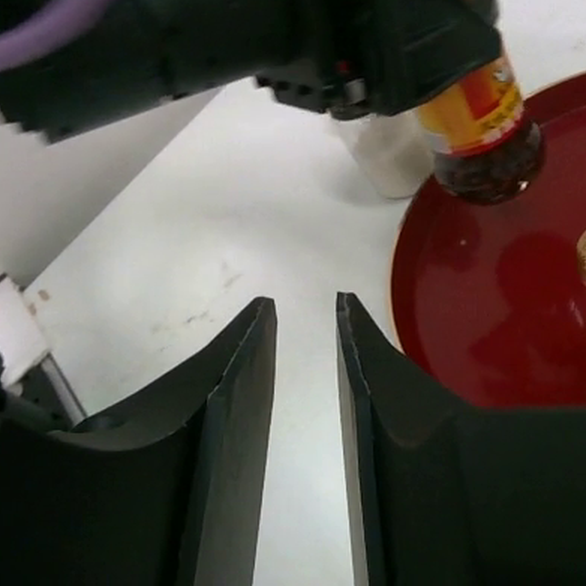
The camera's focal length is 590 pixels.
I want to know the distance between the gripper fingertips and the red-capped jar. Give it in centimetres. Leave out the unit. 19
